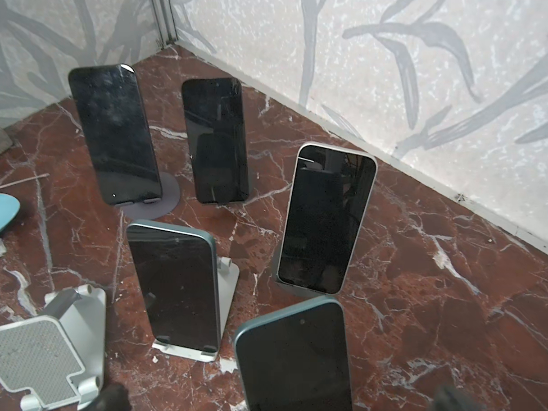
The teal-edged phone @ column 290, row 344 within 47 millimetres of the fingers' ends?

no

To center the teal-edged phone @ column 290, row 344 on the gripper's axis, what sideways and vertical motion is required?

You'd move 10 millimetres to the right and 58 millimetres down.

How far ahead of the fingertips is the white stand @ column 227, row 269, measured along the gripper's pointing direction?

I'd say 244 millimetres.

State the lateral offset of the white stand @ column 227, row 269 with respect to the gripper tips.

Roughly 57 millimetres to the left.

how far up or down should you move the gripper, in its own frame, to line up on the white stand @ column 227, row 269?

The up/down offset of the white stand @ column 227, row 269 from the tool axis, in the gripper's frame, is 124 millimetres down.

